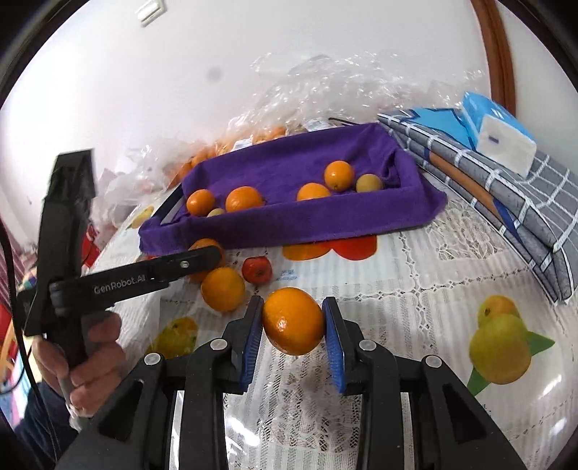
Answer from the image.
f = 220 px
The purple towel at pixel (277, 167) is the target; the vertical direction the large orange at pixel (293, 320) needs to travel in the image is up.
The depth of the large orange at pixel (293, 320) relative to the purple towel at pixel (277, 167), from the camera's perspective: closer.
